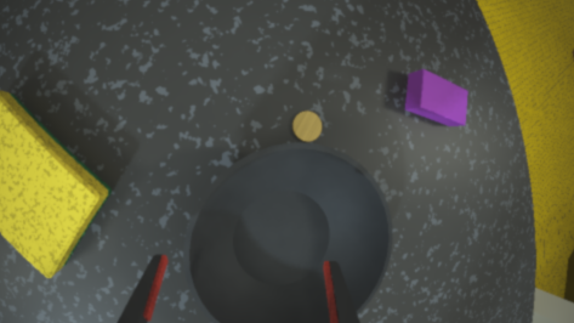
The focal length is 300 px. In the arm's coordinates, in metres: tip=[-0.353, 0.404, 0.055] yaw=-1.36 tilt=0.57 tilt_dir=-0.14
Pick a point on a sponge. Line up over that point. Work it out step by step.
Sponge: pixel (28, 182)
Going straight down, the gripper lands at: (232, 229)
Gap right in the picture ≈ -0.119 m
Gap up in the picture ≈ 0.030 m
Picture right, in the arm's axes = (cos(yaw), sin(yaw)) = (cos(-1.36), sin(-1.36)) = (0.209, -0.978)
Picture up, in the arm's axes = (-sin(yaw), cos(yaw)) = (0.978, 0.209)
Move = gap right × picture right + gap up × picture up = -0.119 × (0.209, -0.978) + 0.030 × (0.978, 0.209) = (0.004, 0.123) m
Goal = tip + move = (-0.353, 0.404) + (0.004, 0.123) = (-0.349, 0.527) m
Length of the move = √(0.004² + 0.123²) = 0.123 m
Lined up before moving (within 0.02 m)? 0.123 ≥ 0.02, so no
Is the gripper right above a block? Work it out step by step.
Block: pixel (436, 98)
Going straight down, the gripper lands at: (232, 229)
Gap right in the picture ≈ 0.141 m
Gap up in the picture ≈ 0.089 m
Picture right, in the arm's axes = (cos(yaw), sin(yaw)) = (cos(-1.36), sin(-1.36)) = (0.209, -0.978)
Picture up, in the arm's axes = (-sin(yaw), cos(yaw)) = (0.978, 0.209)
Move = gap right × picture right + gap up × picture up = 0.141 × (0.209, -0.978) + 0.089 × (0.978, 0.209) = (0.117, -0.119) m
Goal = tip + move = (-0.353, 0.404) + (0.117, -0.119) = (-0.236, 0.285) m
Length of the move = √(0.117² + (-0.119)²) = 0.167 m
Lined up (within 0.02 m)? 0.167 ≥ 0.02, so no
